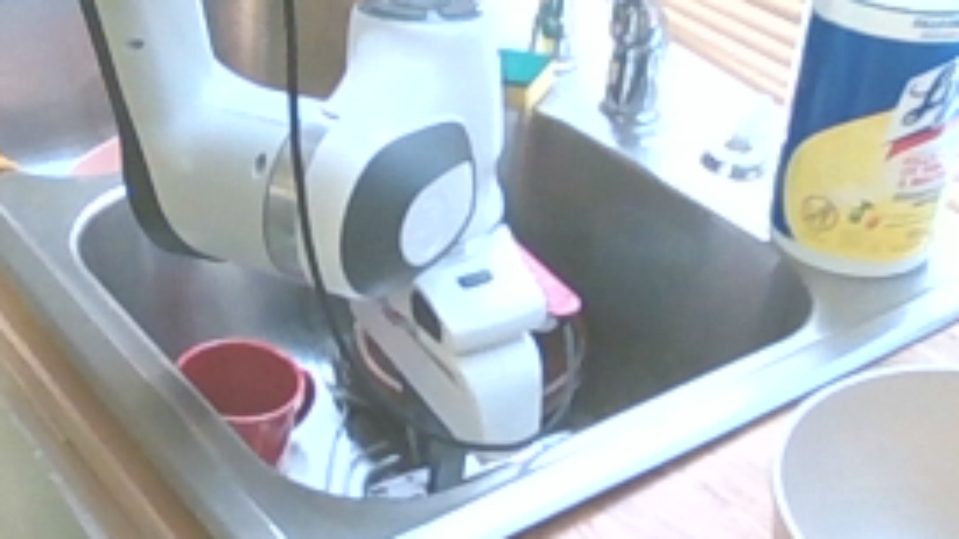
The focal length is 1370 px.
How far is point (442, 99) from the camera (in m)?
0.71
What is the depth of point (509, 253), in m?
0.79
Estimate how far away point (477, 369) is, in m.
0.77
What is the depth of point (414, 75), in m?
0.70
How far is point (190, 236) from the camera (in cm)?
72.5
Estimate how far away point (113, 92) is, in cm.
68.7
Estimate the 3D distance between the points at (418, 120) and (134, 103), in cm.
14.2
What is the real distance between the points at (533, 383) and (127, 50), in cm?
29.3
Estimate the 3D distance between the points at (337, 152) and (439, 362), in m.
0.19
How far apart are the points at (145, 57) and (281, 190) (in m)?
0.09
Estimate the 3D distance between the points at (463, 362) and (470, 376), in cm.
0.9
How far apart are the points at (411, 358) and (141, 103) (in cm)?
26.1
